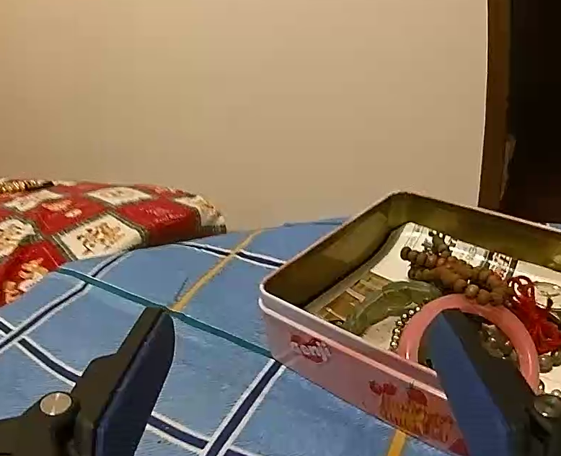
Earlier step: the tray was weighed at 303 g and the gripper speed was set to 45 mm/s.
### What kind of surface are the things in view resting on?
A blue plaid cloth

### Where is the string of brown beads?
Inside the open tin

### How far away does the spot at pixel (64, 66) sit from the point where this was shot? A rough figure will do. Spell it out.
one thousand four hundred forty-four millimetres

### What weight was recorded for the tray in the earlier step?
303 g

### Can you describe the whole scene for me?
The view is from a gripper, with its two dark fingers at the bottom edge, looking across a fabric-covered surface towards a plain pale wall. On the right is an open container holding beads, bangles and other jewellery. A red and cream patterned fabric item sits at the left, and there is a dark opening at the upper right.

### Give me the depth of the open pink tin near (354, 361). A rough figure will do. Spell it out.
one hundred ninety-four millimetres

